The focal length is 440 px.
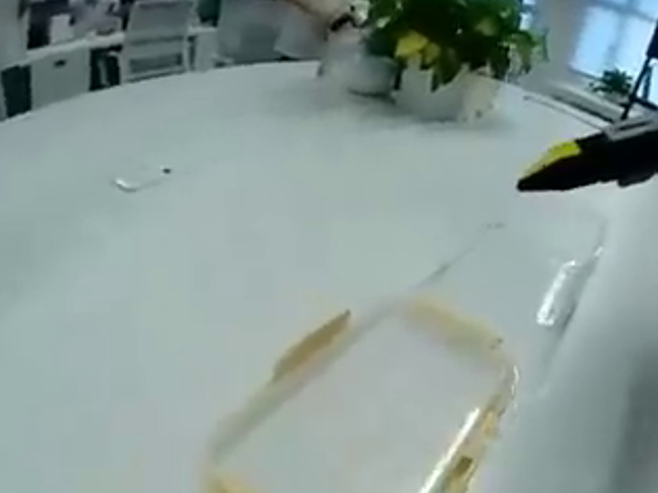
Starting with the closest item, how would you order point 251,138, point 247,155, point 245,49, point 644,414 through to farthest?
point 644,414, point 247,155, point 251,138, point 245,49

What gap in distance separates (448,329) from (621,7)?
19.032 ft

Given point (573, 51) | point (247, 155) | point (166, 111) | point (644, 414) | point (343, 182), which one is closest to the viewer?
point (644, 414)

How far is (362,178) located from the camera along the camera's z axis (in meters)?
0.50

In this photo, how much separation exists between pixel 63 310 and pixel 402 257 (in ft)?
0.89

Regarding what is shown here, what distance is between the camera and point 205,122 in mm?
657

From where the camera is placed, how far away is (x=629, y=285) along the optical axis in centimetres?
37.7

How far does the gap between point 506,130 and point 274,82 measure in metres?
0.53

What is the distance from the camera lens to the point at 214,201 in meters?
0.42

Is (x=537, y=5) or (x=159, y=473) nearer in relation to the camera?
(x=159, y=473)

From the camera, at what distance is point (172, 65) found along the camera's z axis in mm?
2682

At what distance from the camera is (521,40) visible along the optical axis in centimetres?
74.0

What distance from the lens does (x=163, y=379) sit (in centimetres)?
23.2

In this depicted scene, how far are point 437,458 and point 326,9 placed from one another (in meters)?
1.46

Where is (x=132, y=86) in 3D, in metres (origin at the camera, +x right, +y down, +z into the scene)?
(-0.473, -0.378, 0.914)

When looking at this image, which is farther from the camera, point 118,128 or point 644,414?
point 118,128

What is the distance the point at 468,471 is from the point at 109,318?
24.0 centimetres

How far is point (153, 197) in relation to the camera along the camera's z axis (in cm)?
42.4

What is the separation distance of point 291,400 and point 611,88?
4750 millimetres

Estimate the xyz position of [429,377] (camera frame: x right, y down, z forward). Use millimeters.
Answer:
(58, 76, 246)

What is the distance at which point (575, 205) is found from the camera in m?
0.55

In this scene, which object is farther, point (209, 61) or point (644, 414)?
point (209, 61)

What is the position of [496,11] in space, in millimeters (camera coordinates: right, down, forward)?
(274, -448, 694)
